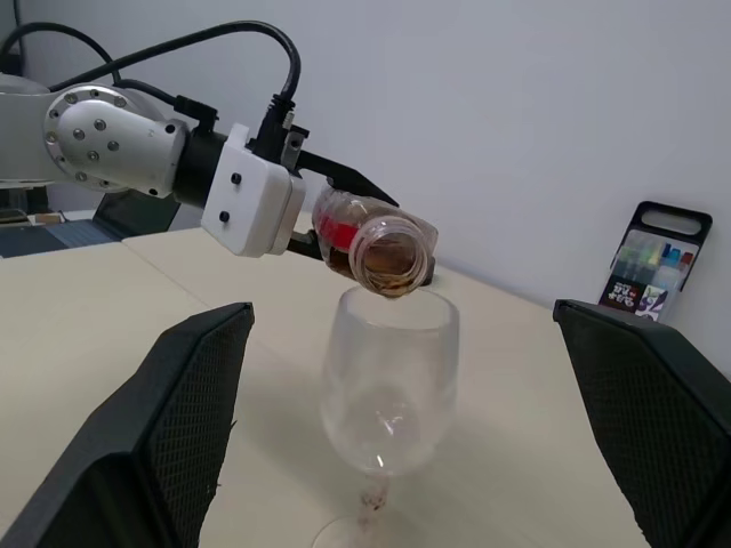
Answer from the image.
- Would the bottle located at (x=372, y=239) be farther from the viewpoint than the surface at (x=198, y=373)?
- yes
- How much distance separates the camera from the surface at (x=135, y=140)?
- I'd estimate 23.3 cm.
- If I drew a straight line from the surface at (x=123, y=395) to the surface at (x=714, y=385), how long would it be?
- About 8.5 cm apart.
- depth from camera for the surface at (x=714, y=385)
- Approximately 6.4 cm.
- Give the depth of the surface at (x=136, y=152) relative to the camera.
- Estimated at 23.5 cm.
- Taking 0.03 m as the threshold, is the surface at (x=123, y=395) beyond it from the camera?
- yes
